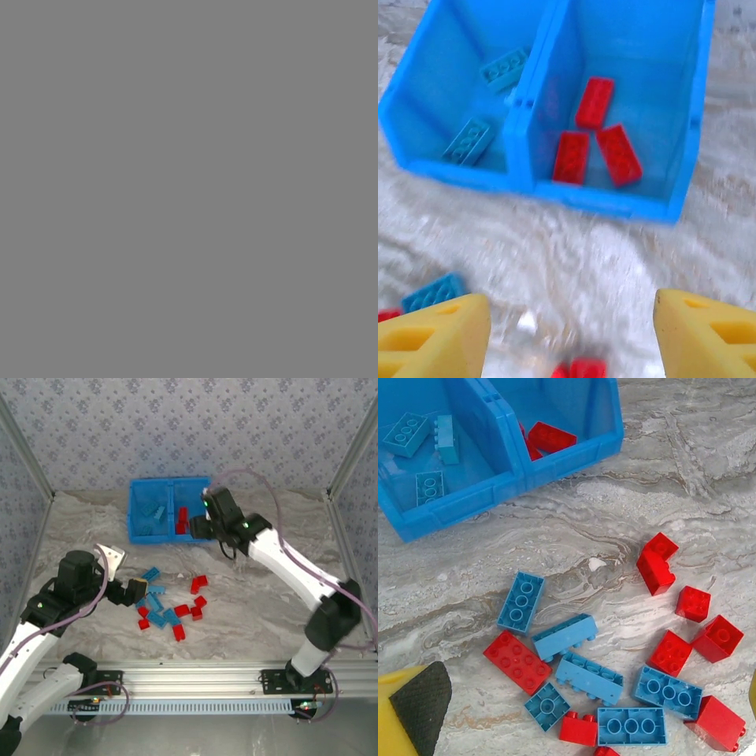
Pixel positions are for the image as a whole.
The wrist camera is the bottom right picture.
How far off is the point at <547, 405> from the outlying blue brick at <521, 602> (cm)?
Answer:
35.0 cm
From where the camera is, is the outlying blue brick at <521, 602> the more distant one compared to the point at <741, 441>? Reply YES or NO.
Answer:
NO
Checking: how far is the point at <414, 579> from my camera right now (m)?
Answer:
0.362 m
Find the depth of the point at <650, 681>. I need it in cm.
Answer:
29.8 cm
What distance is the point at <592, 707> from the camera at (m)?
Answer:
0.304 m
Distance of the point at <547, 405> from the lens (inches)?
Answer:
20.2 in
